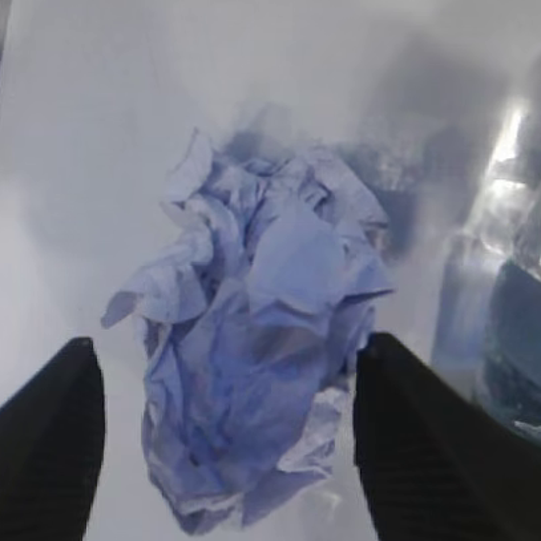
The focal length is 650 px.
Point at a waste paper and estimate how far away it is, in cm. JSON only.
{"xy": [261, 322], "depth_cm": 12.4}
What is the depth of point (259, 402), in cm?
12.0
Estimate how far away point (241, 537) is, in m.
0.186
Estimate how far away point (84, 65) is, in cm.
16.7
